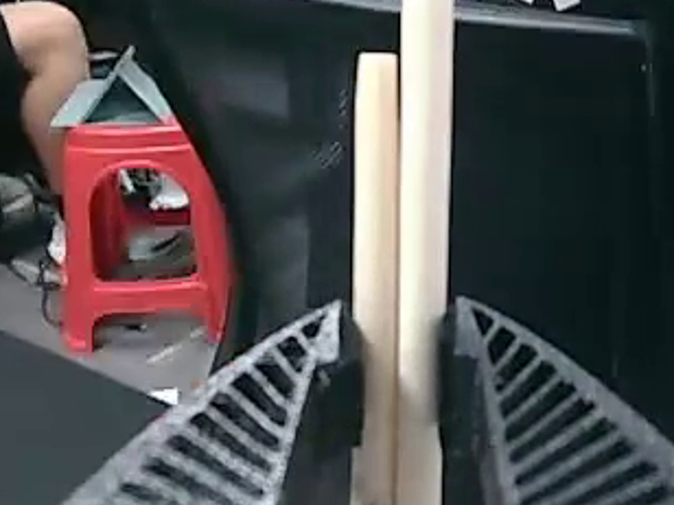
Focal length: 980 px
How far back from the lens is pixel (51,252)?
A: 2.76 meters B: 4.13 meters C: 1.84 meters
C

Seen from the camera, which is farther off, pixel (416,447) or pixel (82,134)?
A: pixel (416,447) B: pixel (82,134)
B

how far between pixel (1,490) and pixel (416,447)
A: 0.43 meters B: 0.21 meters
A

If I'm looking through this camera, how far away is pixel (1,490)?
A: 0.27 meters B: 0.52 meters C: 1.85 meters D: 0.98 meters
B

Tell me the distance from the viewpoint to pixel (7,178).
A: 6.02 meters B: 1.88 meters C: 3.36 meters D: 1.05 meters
B

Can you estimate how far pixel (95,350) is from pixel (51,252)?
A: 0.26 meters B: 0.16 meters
A

